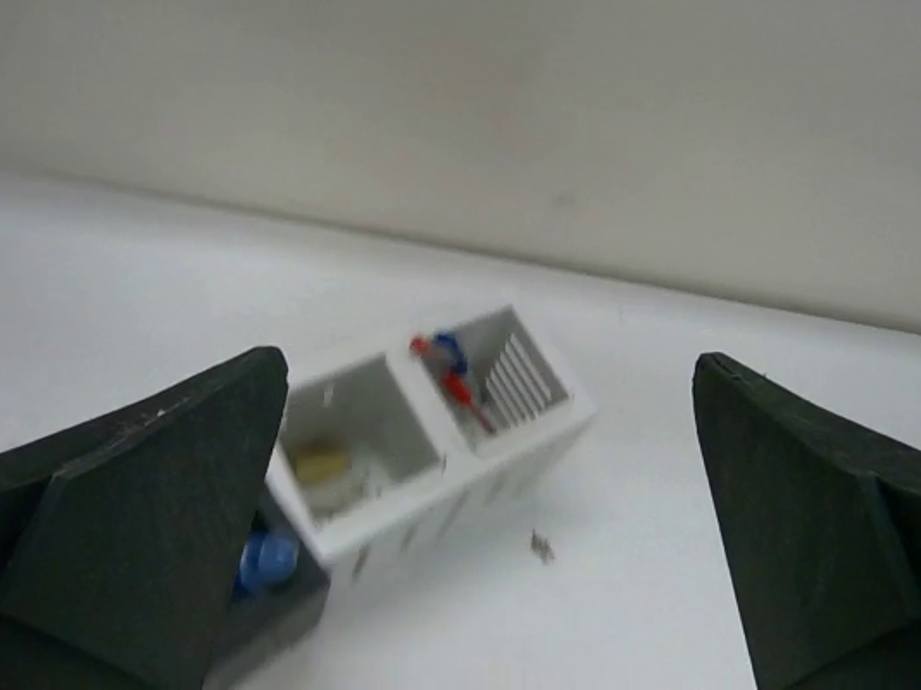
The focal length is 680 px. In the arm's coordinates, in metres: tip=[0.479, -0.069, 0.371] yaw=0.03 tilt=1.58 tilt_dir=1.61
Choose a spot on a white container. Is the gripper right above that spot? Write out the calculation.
White container: at (426, 470)
Spot straight below the gripper: (332, 666)
Gap right in the image ≈ 0.030 m
Gap up in the image ≈ 0.086 m
Image right, in the arm's axes = (cos(yaw), sin(yaw)) = (cos(0.03), sin(0.03)) = (1.000, 0.030)
Image up, in the arm's axes = (-sin(yaw), cos(yaw)) = (-0.030, 1.000)
Move = gap right * image right + gap up * image up = 0.030 * (1.000, 0.030) + 0.086 * (-0.030, 1.000) = (0.027, 0.087) m
Goal = tip + move = (0.479, -0.069) + (0.027, 0.087) = (0.506, 0.018) m
Distance to move = sqrt(0.027^2 + 0.087^2) = 0.091 m
Lined up (within 0.02 m)? 0.091 >= 0.02, so no
